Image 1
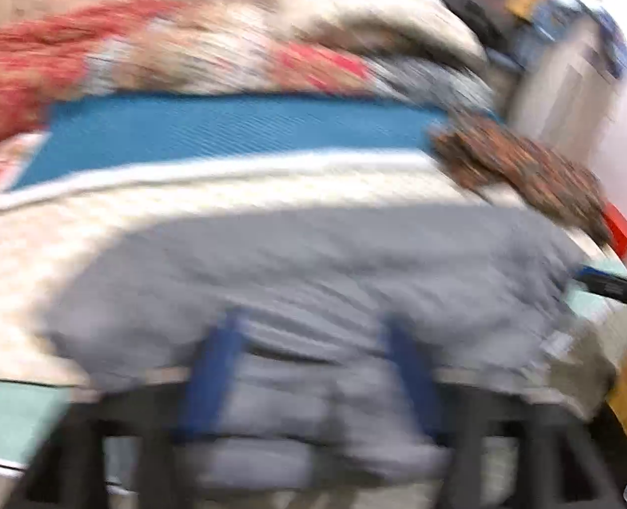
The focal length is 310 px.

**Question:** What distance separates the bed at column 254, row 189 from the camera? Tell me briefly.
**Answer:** About 400 millimeters from the camera.

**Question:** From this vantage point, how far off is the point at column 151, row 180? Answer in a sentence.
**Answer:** That's 379 millimeters.

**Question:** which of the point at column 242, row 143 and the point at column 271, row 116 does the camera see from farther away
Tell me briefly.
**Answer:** The point at column 271, row 116.

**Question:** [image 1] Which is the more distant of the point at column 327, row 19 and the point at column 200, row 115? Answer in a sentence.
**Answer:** The point at column 327, row 19 sits farther back.

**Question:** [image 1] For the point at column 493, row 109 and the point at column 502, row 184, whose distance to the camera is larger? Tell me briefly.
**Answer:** The point at column 493, row 109, by depth.

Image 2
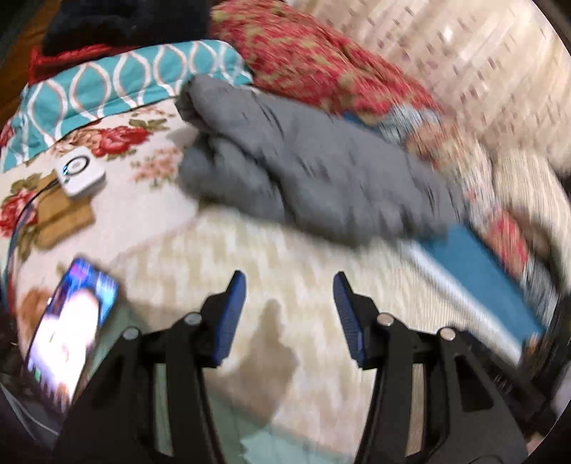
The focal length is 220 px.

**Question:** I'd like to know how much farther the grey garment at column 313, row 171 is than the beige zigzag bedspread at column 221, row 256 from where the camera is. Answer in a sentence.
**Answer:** That's about 41 millimeters.

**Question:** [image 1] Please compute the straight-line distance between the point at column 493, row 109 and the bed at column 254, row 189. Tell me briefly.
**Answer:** approx 938 millimeters

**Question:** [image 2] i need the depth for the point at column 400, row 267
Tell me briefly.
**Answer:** 308 millimeters, roughly.

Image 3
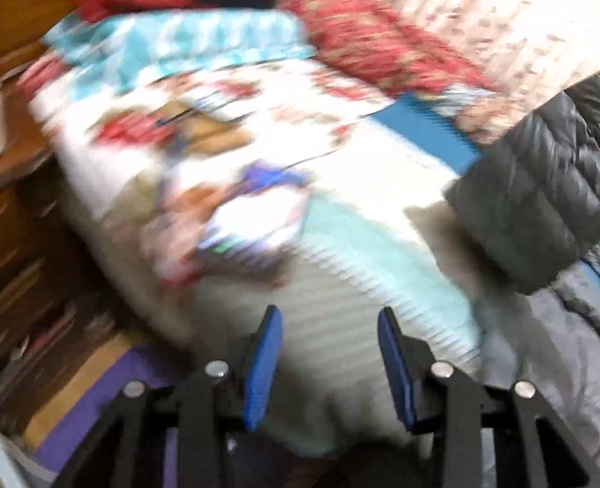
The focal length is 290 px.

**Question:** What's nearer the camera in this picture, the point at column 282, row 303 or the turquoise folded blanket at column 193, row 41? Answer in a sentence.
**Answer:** The point at column 282, row 303 is in front.

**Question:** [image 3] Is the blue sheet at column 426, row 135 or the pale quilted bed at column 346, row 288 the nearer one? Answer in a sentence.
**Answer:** Pretty sure it's the pale quilted bed.

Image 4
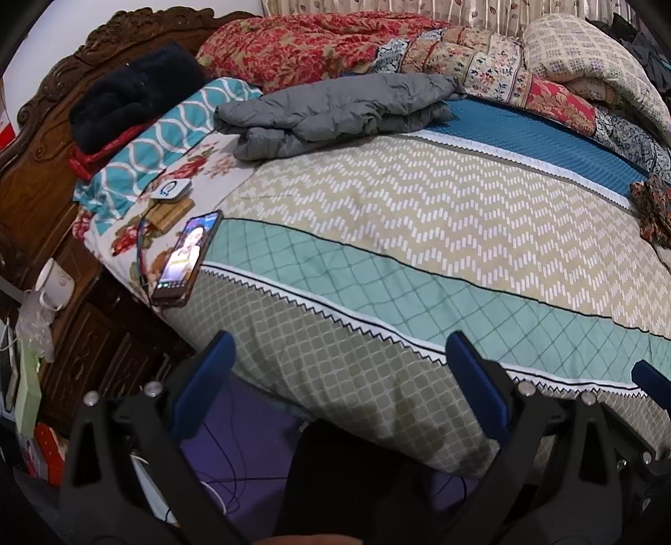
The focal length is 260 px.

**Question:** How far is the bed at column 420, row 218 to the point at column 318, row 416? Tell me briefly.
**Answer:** Around 253 millimeters, point to point.

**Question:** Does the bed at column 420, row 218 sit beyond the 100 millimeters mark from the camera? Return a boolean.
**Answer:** true

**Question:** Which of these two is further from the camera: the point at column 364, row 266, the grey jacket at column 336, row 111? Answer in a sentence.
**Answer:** That's the grey jacket at column 336, row 111.

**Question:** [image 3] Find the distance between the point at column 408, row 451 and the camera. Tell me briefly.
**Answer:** 177 millimeters.

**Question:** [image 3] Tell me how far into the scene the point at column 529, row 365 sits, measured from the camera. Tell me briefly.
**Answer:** About 222 millimeters from the camera.

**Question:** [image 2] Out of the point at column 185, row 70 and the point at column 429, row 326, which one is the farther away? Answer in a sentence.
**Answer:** I'd go with the point at column 185, row 70.

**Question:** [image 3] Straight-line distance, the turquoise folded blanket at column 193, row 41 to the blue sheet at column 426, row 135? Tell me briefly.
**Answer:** About 582 millimeters apart.

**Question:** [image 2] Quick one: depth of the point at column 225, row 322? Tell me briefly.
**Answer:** Depth: 76 millimeters.

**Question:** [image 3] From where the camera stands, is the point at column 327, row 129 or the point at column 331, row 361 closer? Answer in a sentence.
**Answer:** That would be the point at column 331, row 361.

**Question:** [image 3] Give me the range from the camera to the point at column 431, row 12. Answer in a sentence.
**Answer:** The point at column 431, row 12 sits about 916 millimeters away.

